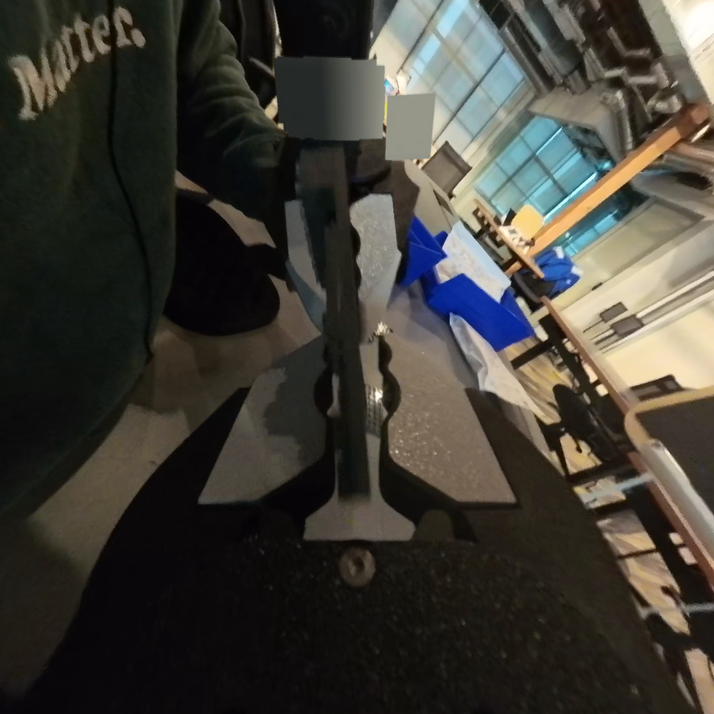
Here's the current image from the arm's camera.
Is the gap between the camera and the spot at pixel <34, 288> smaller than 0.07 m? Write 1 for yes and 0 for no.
0
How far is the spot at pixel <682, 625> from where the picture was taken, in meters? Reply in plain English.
Roughly 2.19 m from the viewpoint.
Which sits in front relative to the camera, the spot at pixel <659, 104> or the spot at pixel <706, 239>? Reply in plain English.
The spot at pixel <659, 104> is closest.
